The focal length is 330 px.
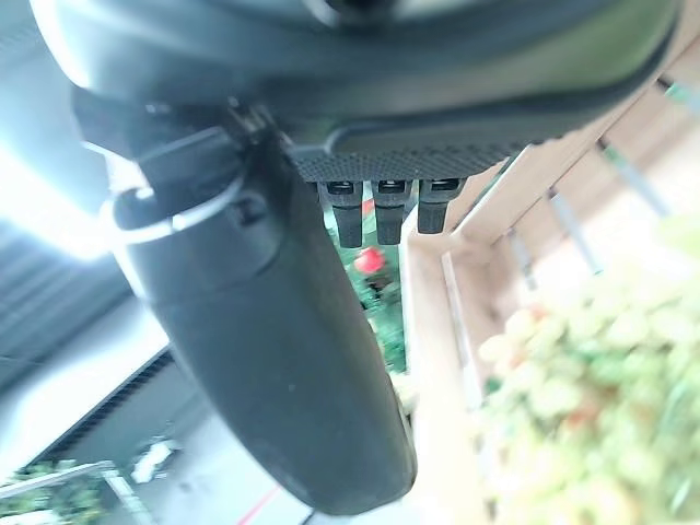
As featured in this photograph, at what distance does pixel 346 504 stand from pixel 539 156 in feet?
1.169

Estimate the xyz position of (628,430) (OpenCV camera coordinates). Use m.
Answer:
(0.143, 0.080, 0.166)

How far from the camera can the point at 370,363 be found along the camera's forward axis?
7.6 cm

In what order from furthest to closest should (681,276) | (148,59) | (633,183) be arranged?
(633,183)
(681,276)
(148,59)

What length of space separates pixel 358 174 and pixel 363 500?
3.49 inches

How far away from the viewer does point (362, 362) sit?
0.074m

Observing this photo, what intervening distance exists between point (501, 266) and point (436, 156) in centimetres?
39.0

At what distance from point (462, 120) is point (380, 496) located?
0.316 ft

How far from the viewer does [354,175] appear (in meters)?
0.081

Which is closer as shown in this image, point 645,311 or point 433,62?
point 433,62

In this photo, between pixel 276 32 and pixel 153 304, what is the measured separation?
0.046m

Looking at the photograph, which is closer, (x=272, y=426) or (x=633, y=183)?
(x=272, y=426)

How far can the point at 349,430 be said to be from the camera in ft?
0.248

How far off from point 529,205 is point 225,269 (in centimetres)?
41.1

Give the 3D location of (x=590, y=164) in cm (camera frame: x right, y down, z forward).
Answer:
(23.9, -10.9, 32.4)

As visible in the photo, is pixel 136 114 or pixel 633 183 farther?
pixel 633 183

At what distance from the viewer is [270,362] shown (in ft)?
0.204

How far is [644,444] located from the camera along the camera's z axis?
0.158 meters

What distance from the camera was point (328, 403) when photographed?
0.070 metres

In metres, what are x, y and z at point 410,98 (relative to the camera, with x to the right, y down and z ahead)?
(0.010, -0.027, 0.050)

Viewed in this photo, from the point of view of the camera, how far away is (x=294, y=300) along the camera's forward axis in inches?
2.32

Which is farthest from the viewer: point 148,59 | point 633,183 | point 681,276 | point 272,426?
point 633,183

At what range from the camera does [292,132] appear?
54 millimetres
